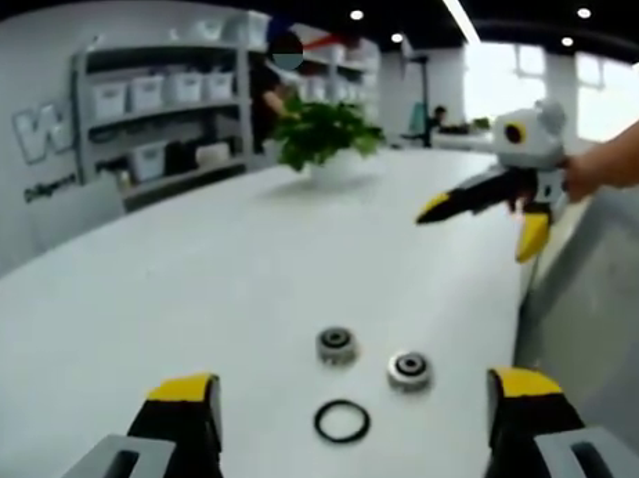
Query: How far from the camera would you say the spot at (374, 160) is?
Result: Around 139.6 cm
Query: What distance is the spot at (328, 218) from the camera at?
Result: Around 67.7 cm
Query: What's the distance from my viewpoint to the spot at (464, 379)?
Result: Around 23.4 cm
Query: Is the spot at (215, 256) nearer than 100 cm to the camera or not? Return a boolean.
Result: True
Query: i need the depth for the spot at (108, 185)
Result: Around 98.3 cm
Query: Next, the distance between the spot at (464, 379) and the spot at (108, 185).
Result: Around 131.5 cm
